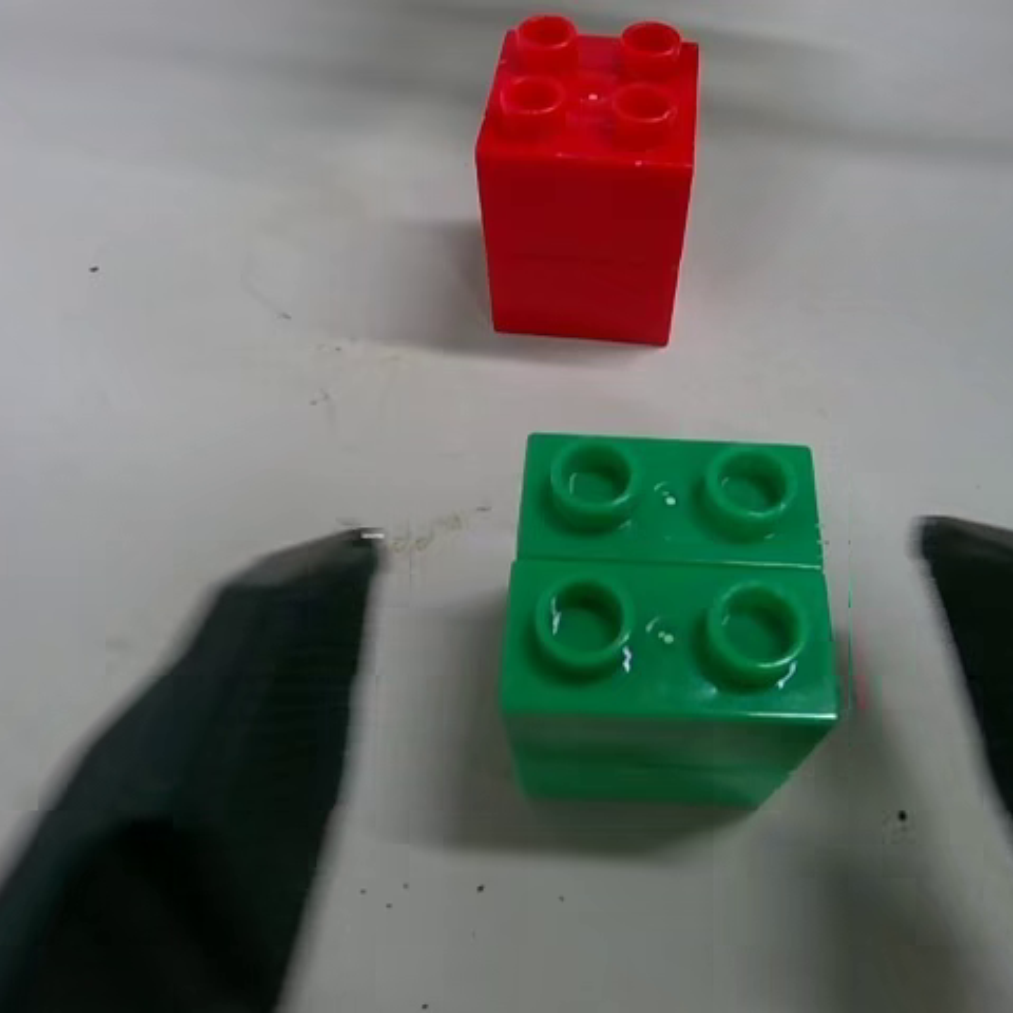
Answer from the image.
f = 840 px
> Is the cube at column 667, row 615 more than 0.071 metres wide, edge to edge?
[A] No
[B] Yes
A
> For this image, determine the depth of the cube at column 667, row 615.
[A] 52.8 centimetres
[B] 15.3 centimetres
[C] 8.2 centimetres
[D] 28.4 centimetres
C
